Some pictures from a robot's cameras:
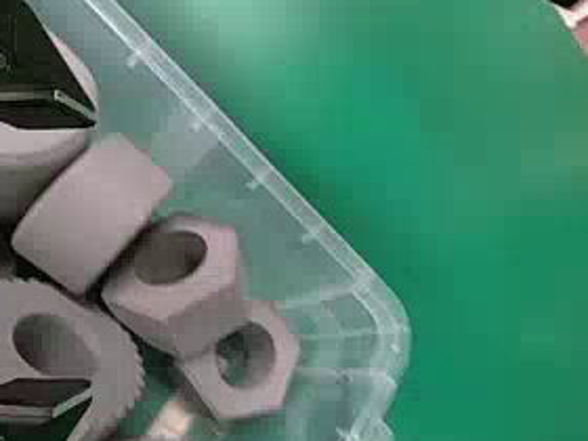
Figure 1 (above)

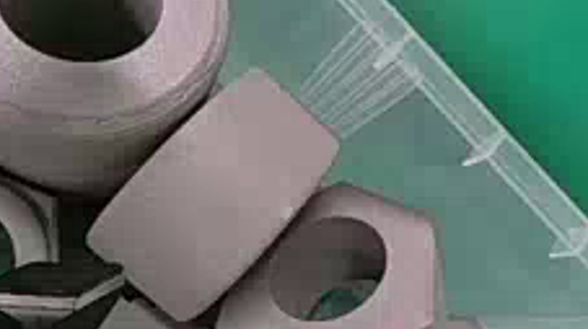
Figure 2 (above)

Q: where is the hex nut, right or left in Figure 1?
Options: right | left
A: left
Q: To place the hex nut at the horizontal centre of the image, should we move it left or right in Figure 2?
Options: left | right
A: left
